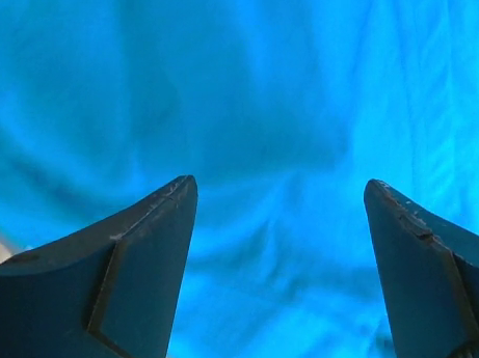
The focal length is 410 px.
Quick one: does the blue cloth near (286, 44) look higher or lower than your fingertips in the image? higher
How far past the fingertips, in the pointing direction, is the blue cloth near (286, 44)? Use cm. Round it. about 5 cm
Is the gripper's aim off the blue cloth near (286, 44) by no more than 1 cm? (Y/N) N
